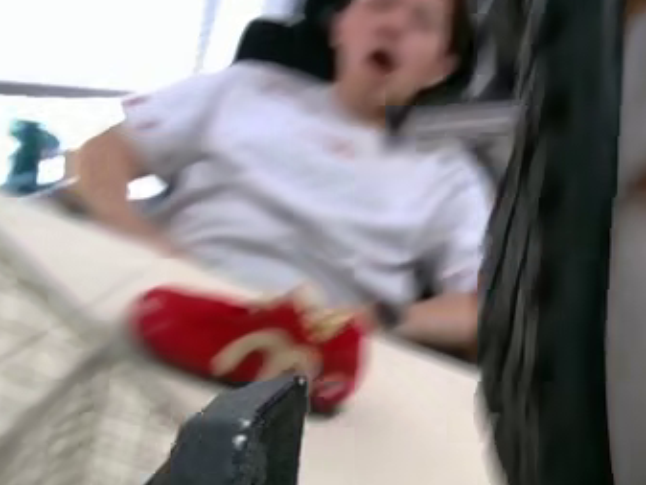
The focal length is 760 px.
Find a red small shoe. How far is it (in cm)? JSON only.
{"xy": [234, 342], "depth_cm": 52.2}
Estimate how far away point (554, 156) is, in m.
0.08
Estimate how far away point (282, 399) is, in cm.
8.8
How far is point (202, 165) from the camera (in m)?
1.04
